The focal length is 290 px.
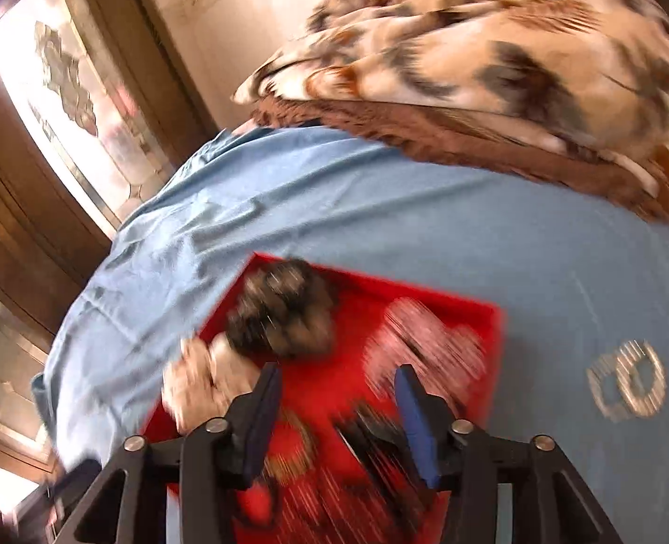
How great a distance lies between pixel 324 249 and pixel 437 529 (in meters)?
0.275

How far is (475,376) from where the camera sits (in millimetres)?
164

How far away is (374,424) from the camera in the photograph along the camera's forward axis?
15.5 centimetres

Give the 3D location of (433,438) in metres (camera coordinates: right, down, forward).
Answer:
(0.028, 0.046, 0.068)

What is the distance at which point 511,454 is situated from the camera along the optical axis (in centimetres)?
5.9

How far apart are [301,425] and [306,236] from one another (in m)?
0.211

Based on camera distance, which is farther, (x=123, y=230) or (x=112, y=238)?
(x=112, y=238)

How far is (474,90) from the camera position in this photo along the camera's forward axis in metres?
0.271

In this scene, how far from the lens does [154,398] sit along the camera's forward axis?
0.763 ft

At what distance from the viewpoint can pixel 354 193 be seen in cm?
36.8

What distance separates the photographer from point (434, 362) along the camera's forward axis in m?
0.177

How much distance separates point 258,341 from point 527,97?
1.273ft

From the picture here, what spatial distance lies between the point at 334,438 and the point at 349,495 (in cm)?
4.9

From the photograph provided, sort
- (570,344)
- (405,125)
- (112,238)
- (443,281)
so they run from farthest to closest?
(112,238), (405,125), (443,281), (570,344)

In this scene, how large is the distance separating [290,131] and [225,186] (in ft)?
0.502

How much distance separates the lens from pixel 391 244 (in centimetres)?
29.6

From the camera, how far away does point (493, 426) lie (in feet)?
0.531

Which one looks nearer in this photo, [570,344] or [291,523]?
[291,523]

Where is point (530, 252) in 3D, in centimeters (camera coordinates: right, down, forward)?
(20.0, -2.4, 24.5)

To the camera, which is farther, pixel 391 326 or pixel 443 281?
pixel 443 281

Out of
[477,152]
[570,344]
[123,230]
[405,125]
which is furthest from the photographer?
[123,230]

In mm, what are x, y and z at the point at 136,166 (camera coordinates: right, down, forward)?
(-682, -379, 779)

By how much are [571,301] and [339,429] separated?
232 mm
